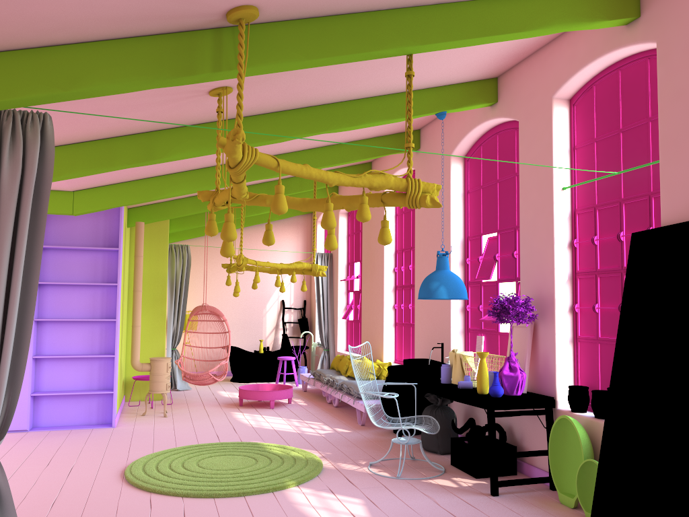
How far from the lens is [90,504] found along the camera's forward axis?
479 cm

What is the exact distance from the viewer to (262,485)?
5192 millimetres

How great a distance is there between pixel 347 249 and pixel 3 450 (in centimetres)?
724

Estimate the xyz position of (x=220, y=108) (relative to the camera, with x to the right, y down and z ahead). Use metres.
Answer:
(-0.98, -1.24, 4.72)

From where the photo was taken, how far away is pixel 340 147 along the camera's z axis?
318 inches

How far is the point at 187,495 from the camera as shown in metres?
5.00

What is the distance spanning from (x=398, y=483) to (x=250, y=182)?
18.4 ft

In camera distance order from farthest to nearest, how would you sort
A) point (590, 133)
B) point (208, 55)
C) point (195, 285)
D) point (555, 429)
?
point (195, 285) > point (590, 133) > point (555, 429) > point (208, 55)

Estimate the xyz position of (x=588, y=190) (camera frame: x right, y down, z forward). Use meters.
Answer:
(2.21, -0.67, 5.40)

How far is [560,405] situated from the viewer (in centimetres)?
542

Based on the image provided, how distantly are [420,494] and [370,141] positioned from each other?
4803mm

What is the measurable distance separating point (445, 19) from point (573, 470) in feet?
12.3

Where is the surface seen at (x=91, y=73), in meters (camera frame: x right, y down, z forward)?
(-1.43, -1.09, 3.37)

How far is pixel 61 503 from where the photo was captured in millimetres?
4819

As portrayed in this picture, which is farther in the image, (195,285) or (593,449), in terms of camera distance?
(195,285)

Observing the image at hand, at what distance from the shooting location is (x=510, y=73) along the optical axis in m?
6.29

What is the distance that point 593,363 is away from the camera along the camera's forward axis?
527cm

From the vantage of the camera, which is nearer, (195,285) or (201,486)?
(201,486)

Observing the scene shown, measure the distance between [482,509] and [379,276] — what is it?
5.41m

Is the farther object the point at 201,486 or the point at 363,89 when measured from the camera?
the point at 363,89

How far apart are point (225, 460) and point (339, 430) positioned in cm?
212

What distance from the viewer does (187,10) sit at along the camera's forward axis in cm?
330

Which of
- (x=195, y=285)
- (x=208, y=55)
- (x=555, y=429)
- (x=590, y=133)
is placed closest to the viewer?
(x=208, y=55)
